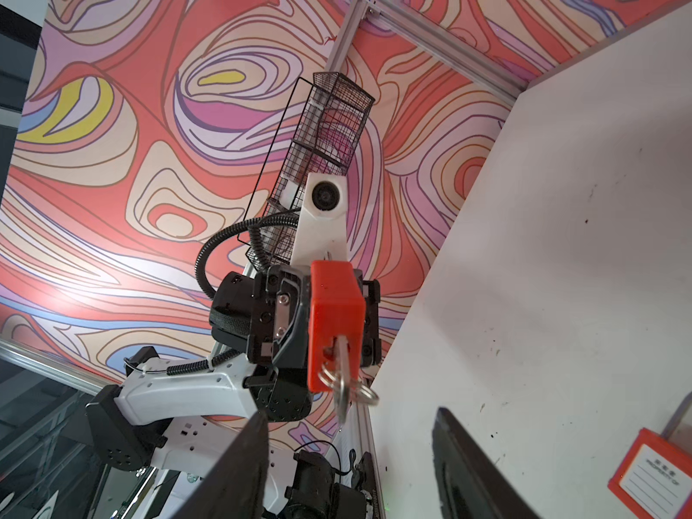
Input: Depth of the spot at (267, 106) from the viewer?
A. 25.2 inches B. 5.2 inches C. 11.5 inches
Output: A
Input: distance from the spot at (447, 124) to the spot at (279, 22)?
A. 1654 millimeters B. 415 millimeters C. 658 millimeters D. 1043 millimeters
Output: B
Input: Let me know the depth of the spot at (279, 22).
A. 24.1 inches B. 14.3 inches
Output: A
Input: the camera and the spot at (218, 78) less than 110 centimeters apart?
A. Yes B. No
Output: A
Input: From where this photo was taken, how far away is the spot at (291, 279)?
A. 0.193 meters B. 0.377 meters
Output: A
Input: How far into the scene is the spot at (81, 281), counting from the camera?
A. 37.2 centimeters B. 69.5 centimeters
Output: B
